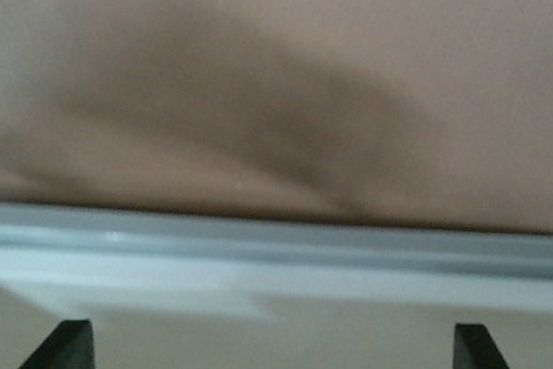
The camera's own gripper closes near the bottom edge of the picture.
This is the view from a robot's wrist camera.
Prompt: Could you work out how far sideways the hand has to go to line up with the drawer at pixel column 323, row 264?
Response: right: 1.4 cm

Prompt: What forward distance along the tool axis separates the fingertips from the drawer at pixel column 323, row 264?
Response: about 3.4 cm

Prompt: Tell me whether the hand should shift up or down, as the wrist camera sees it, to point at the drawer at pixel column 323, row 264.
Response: up

